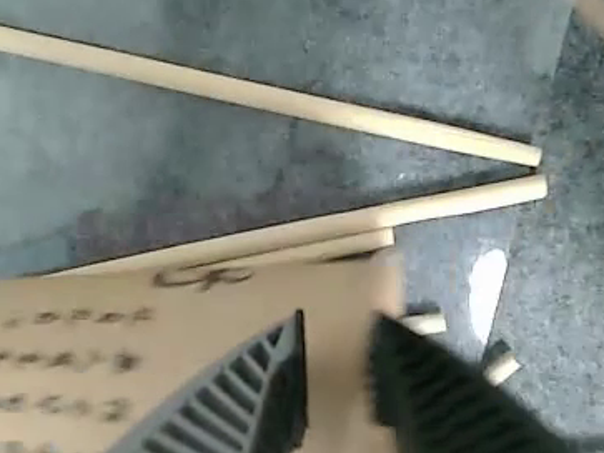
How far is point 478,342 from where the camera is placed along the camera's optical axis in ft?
0.592

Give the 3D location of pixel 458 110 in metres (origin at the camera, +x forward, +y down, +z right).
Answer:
(0.164, -0.026, 0.035)

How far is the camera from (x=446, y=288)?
0.176 meters

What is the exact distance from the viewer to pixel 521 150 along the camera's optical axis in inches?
6.41

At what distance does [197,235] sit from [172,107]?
0.099 ft

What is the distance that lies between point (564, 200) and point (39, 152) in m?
0.120

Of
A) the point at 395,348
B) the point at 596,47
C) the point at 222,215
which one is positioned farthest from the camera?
the point at 222,215

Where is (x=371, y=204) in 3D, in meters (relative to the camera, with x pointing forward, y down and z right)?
(0.171, -0.005, 0.016)

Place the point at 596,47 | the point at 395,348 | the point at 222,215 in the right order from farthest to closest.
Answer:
1. the point at 222,215
2. the point at 596,47
3. the point at 395,348

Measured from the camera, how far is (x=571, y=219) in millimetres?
169

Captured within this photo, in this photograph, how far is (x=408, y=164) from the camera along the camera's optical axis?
0.167 m

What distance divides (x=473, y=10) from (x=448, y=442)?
0.096m

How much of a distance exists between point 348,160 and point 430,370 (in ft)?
0.223

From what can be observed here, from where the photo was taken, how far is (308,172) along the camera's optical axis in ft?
0.561

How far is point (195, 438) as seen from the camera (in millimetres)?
100

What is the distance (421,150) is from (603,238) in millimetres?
48

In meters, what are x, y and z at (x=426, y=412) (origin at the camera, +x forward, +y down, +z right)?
(0.103, 0.026, 0.017)

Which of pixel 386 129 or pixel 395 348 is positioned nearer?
pixel 395 348

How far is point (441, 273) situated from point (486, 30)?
2.21 inches

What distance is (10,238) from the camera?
18.6 cm

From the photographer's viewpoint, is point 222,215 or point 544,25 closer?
point 544,25

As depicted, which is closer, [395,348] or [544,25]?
[395,348]

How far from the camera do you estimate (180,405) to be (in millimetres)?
106
